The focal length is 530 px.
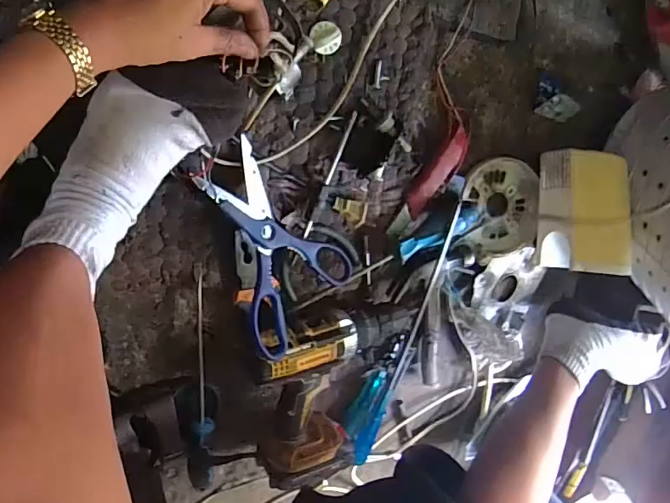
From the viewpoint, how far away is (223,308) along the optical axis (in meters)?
0.564

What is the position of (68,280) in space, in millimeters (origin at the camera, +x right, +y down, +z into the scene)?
(-153, 14, 276)

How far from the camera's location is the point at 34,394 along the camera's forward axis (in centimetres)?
16.0

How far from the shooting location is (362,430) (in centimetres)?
68.9

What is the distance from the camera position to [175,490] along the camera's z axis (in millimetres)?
657

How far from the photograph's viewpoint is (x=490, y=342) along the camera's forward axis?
0.700m

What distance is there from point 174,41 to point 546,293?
2.110 feet

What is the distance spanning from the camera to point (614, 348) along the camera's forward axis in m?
0.674

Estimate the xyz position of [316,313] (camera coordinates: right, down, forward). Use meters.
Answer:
(-0.020, 0.068, 0.579)

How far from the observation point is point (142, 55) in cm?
28.2

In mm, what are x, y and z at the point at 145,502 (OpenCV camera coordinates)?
(-203, 283, 514)

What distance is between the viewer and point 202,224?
49.1 centimetres

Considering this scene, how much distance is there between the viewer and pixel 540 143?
620 millimetres
